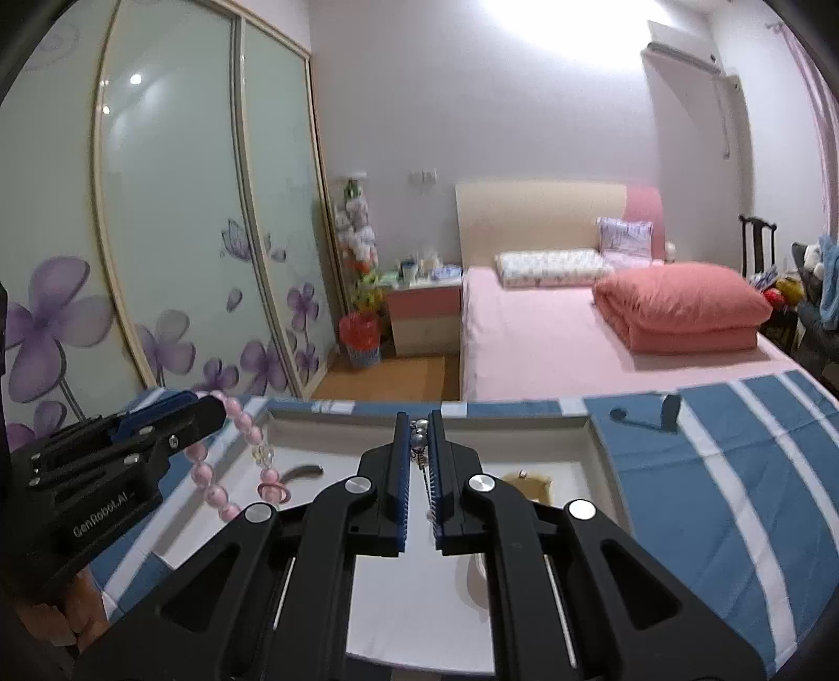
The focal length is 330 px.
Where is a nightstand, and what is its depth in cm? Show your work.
Position in the image: (423, 310)
Edges: (423, 280), (425, 354)
Size in the image = √((425 − 423)² + (354 − 280)²) = 74 px
Actual size ≈ 46.4 cm
Depth = focal length × actual size / size in the image = 330 × 46.4 / 74 = 206.9 cm
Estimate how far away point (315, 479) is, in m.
0.262
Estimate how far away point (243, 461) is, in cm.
27.5
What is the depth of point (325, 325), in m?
2.061
